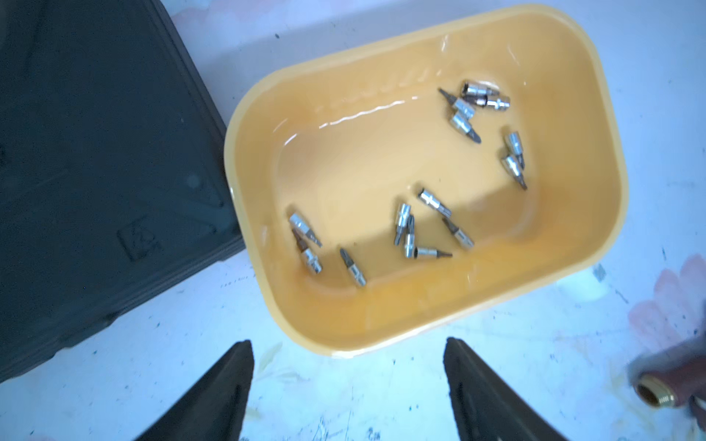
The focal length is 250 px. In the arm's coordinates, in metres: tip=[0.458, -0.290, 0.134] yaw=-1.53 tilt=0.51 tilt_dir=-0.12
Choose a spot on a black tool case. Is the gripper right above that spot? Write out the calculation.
Black tool case: at (118, 215)
Where the gripper would land: (336, 284)
Offset right in the image ≈ -0.122 m
Offset up in the image ≈ 0.052 m
Image right, in the arm's axes = (cos(yaw), sin(yaw)) = (cos(-1.53), sin(-1.53)) = (0.041, -0.999)
Image up, in the arm's axes = (-sin(yaw), cos(yaw)) = (0.999, 0.041)
Move = offset right × image right + offset up × image up = -0.122 × (0.041, -0.999) + 0.052 × (0.999, 0.041) = (0.047, 0.124) m
Target = tip + move = (0.458, -0.290) + (0.047, 0.124) = (0.505, -0.166) m
Length of the move = √(0.047² + 0.124²) = 0.133 m
Lined up (within 0.02 m)? 0.133 ≥ 0.02, so no
